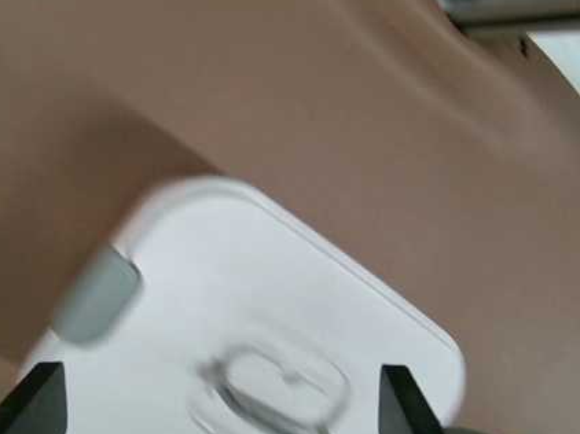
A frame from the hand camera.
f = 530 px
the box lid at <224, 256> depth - 36.3 cm
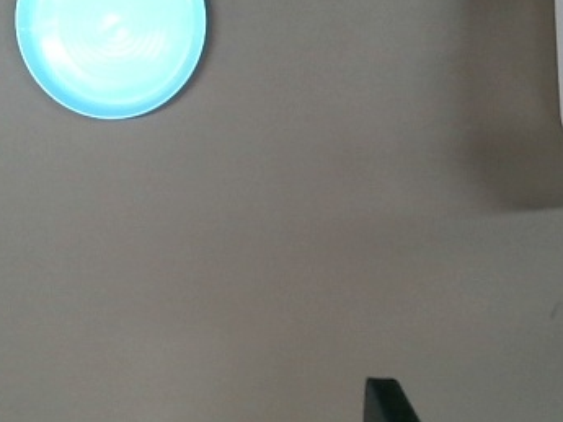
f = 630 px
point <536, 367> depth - 68.8 cm
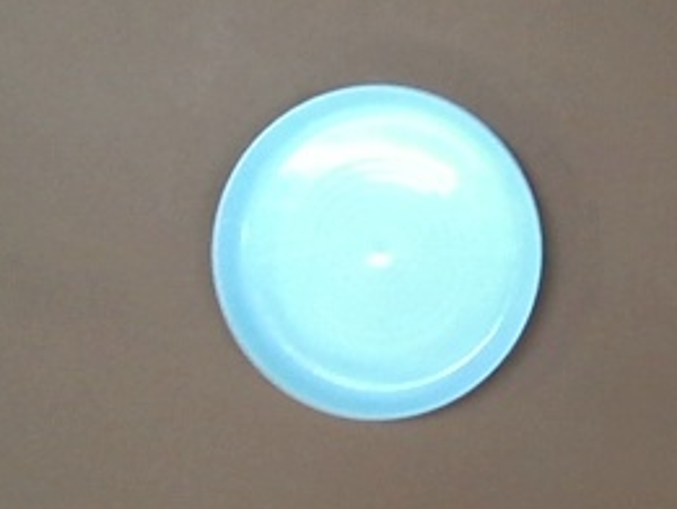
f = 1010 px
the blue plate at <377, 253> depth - 57.8 cm
